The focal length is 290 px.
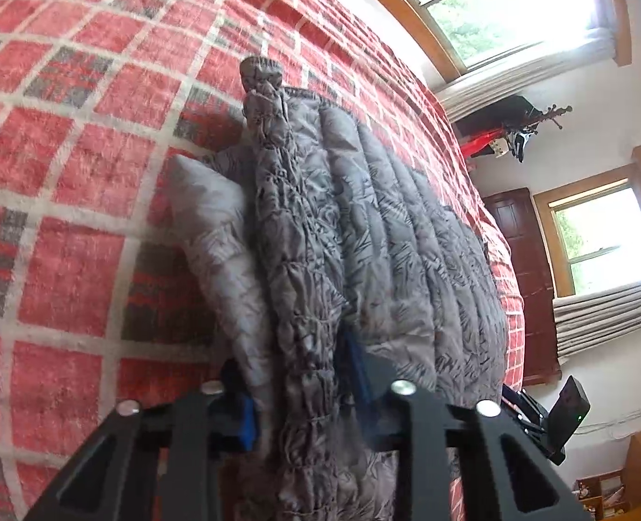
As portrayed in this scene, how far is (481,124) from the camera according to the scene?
1.964m

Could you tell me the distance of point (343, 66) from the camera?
29.9cm

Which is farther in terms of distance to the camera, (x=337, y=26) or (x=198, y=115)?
(x=337, y=26)

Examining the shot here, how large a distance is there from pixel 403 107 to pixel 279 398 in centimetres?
45.6

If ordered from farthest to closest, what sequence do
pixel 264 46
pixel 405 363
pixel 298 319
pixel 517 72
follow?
pixel 517 72 > pixel 264 46 > pixel 405 363 > pixel 298 319

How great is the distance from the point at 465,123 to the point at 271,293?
2588 mm

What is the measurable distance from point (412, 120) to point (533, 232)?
2544 mm

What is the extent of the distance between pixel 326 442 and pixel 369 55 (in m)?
0.523

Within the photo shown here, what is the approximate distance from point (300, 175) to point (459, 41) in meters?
2.360

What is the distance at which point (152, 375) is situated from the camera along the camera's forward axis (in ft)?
0.309

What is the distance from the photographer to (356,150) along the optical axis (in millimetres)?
166

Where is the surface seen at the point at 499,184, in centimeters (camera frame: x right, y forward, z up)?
(184.2, 245.7, 78.5)

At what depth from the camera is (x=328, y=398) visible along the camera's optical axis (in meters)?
0.094

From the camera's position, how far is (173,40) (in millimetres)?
132

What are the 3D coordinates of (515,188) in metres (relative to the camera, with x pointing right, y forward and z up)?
(1.989, 2.354, 0.741)

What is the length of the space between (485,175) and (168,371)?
3139mm

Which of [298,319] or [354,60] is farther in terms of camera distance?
[354,60]

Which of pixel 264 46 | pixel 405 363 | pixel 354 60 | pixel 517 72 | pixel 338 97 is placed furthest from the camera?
pixel 517 72

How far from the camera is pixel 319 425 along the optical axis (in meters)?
0.089

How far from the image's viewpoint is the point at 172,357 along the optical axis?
0.336 ft

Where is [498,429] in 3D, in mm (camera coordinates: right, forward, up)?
(50, 58, -47)

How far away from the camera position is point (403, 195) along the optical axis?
191mm

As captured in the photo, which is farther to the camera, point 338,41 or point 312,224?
point 338,41
